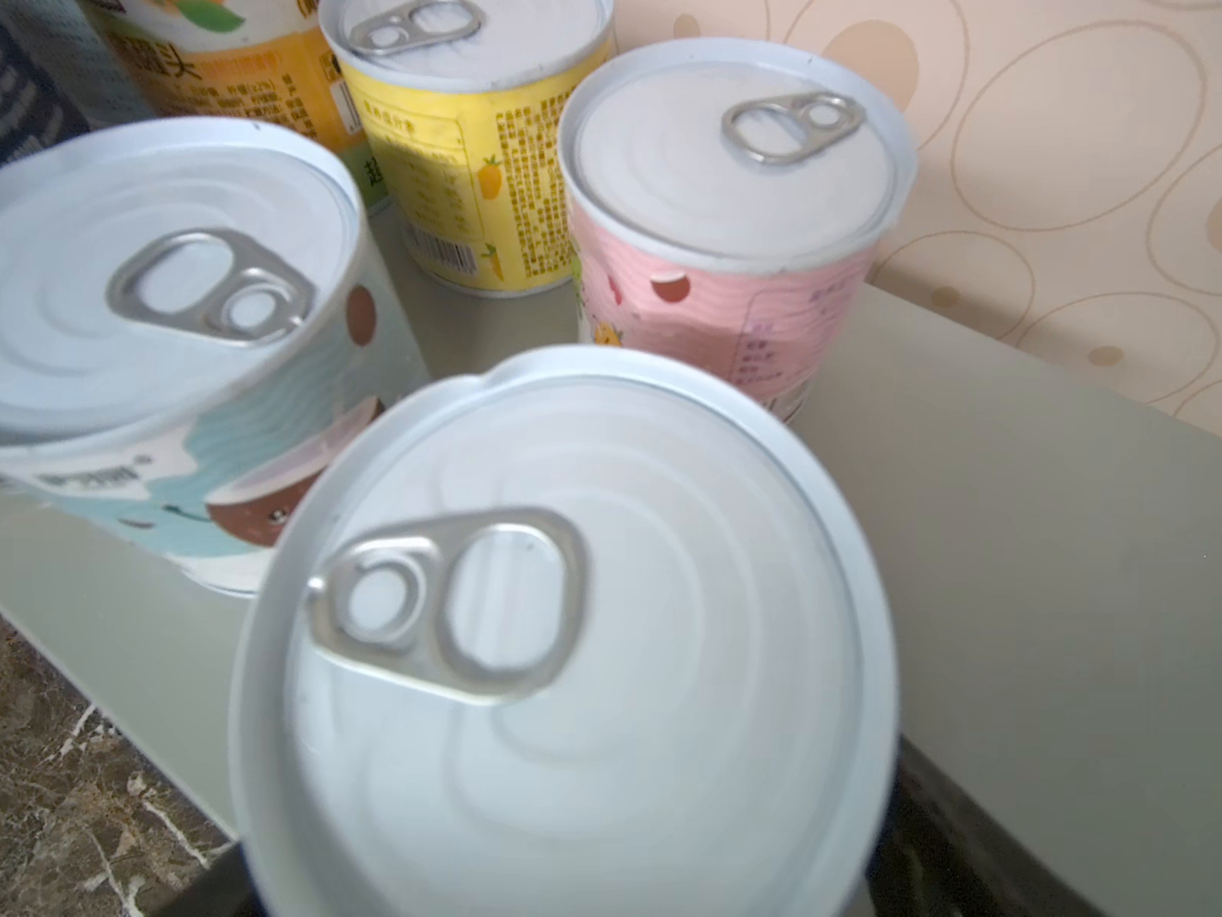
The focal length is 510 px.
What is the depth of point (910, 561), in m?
0.130
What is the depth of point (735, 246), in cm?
9.6
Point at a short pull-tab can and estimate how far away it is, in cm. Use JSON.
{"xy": [260, 275], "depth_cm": 8.5}
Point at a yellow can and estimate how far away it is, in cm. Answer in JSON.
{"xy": [240, 59], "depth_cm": 13.6}
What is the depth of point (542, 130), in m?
0.130
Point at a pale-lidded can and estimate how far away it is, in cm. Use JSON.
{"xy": [153, 338], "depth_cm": 7.7}
